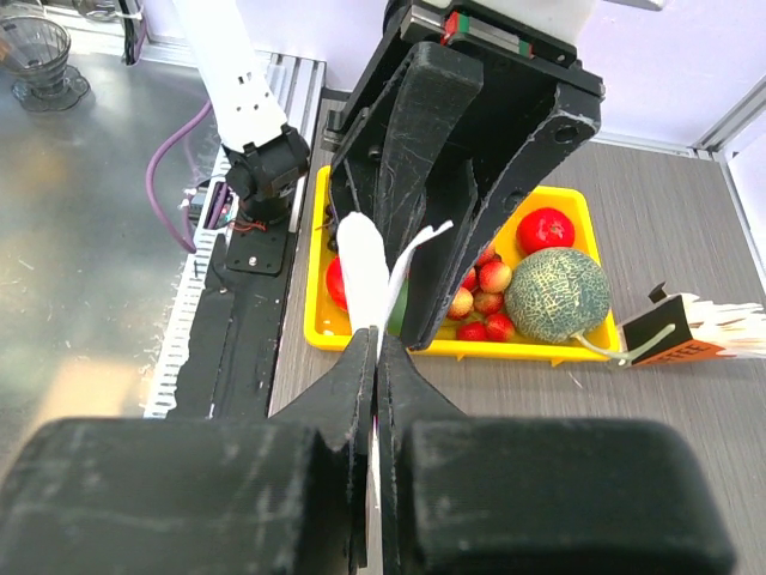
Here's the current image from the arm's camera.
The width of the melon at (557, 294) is 114 mm.
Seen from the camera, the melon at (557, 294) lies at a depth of 513 mm.
